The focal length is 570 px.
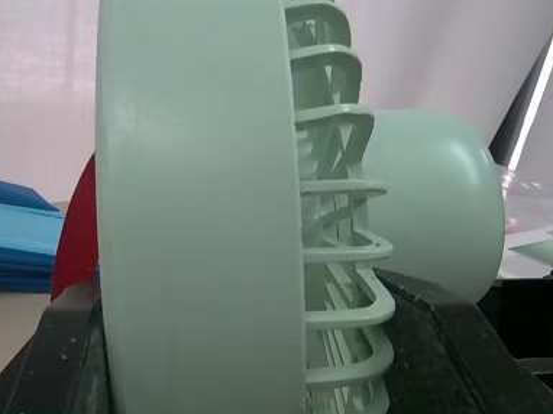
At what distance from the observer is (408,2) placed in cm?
94.7

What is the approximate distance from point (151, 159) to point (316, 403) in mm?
39

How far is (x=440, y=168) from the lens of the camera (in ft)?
0.436

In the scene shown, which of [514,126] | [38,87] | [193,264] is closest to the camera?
[193,264]

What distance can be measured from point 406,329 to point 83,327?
0.142ft

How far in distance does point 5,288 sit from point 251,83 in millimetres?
373

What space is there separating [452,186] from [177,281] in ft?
0.274

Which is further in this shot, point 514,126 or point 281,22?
point 514,126

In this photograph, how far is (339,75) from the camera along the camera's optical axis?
9.2cm

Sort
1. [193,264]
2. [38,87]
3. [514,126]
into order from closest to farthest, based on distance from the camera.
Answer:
[193,264] < [38,87] < [514,126]

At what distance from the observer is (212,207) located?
6.9 cm

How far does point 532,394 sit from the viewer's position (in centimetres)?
6.5

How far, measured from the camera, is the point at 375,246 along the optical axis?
8.9 centimetres

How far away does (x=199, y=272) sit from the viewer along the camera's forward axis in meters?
0.068

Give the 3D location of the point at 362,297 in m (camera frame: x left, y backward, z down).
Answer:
(-0.013, -0.086, 0.014)

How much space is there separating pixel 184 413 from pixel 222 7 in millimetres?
54

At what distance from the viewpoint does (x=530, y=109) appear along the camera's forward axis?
1169mm

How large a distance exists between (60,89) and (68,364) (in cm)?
65.7

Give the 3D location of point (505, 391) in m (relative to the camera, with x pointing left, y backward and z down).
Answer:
(-0.025, -0.064, 0.021)

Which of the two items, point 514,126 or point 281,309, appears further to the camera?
point 514,126

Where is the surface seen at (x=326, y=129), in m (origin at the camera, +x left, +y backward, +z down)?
(-0.007, -0.089, -0.012)

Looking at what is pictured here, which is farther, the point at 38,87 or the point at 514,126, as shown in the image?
the point at 514,126

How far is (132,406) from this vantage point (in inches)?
2.70
